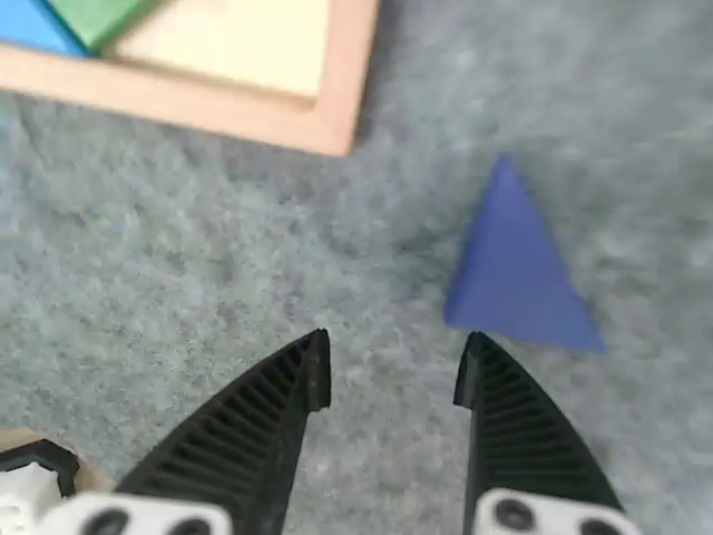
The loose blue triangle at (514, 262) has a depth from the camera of 13.9 cm.
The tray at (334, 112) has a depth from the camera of 12.3 cm.
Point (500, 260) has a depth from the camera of 13.8 cm.
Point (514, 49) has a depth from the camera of 12.0 cm.
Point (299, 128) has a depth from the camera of 12.4 cm.
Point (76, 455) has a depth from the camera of 18.5 cm.
